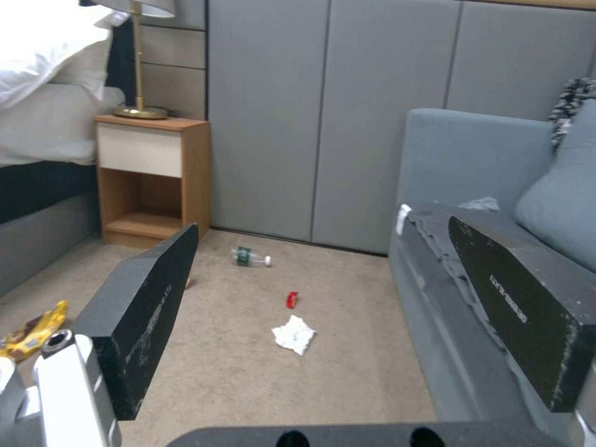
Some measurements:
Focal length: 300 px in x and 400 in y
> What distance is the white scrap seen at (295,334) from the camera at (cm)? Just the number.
100
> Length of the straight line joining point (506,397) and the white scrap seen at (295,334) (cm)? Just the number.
64
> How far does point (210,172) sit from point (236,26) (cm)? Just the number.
55
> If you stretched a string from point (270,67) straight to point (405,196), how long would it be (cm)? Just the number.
73
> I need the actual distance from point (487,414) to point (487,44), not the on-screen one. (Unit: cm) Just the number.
112
